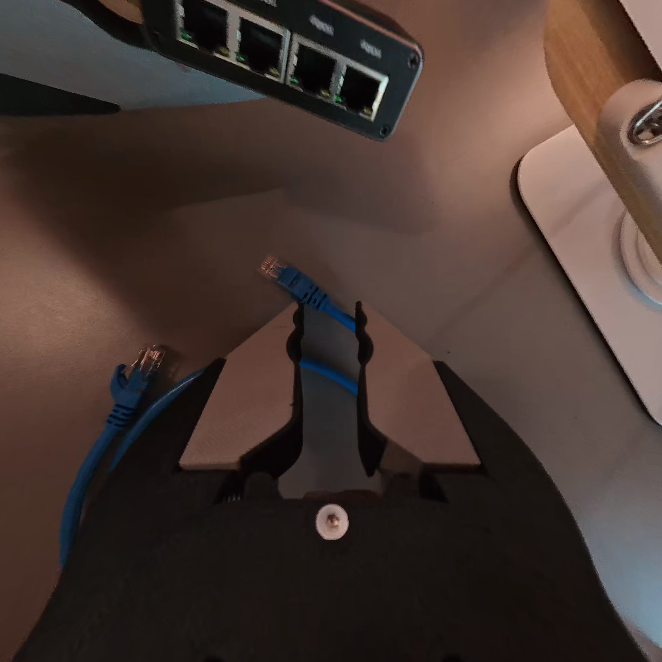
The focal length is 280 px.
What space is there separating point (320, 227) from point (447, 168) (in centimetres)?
9.7

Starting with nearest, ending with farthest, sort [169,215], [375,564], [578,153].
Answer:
[375,564] → [169,215] → [578,153]

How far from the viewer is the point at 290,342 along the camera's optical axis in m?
0.10

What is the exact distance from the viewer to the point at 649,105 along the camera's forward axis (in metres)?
0.09

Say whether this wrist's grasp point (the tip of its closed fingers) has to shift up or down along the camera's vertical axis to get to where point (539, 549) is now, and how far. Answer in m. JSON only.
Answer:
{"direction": "down", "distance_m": 0.053}

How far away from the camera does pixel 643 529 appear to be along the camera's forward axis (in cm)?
18.8

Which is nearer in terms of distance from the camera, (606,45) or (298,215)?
(606,45)

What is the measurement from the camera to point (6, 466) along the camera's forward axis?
0.12m

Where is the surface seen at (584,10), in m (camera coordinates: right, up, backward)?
(0.090, 0.114, -0.098)

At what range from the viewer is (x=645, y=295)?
7.77 inches

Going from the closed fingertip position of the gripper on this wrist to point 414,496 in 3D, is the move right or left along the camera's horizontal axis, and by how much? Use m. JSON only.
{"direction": "right", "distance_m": 0.018}

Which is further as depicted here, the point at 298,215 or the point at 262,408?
the point at 298,215

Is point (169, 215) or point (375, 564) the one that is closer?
point (375, 564)

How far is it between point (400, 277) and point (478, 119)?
0.13m

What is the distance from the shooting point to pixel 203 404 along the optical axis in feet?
0.26

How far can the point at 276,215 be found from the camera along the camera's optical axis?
0.518 ft

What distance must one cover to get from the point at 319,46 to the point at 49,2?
78 mm

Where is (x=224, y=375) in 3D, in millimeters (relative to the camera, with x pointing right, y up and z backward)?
(-34, -14, -87)

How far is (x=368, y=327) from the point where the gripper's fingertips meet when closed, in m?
0.04

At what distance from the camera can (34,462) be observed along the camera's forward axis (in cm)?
12.6

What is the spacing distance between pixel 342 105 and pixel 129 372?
0.15 metres

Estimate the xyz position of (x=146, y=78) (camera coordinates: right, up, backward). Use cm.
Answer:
(-6.6, 9.0, -9.9)

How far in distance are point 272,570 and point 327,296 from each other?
126 millimetres

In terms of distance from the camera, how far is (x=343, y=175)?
0.17m

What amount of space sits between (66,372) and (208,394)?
0.338ft

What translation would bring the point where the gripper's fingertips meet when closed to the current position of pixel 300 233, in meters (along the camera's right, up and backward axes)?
(-0.017, 0.042, -0.007)

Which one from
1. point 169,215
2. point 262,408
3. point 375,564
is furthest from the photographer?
point 169,215
